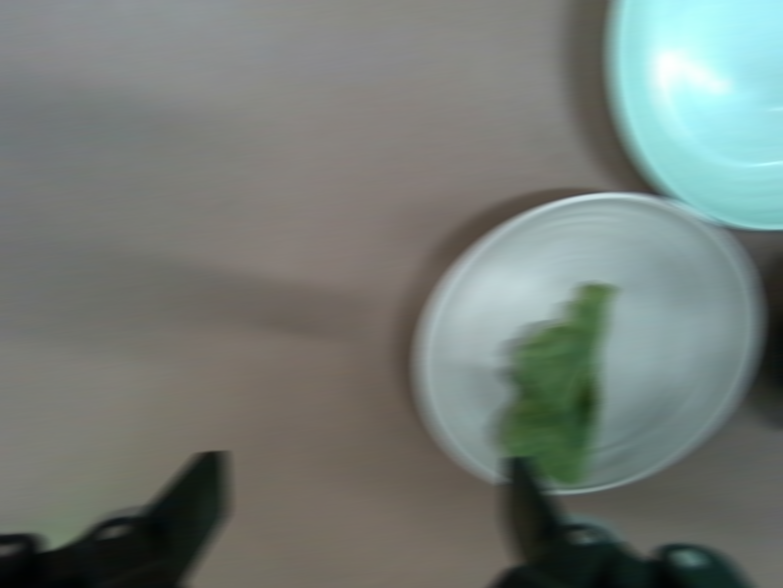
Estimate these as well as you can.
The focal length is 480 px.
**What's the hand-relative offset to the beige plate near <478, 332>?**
Move the gripper 6.2 centimeters to the right, 3.0 centimeters up and 13.3 centimeters forward.

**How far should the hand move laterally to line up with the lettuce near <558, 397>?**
Roughly 10.3 centimeters to the right.

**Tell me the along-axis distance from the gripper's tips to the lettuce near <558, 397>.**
10.7 centimeters in the pointing direction.

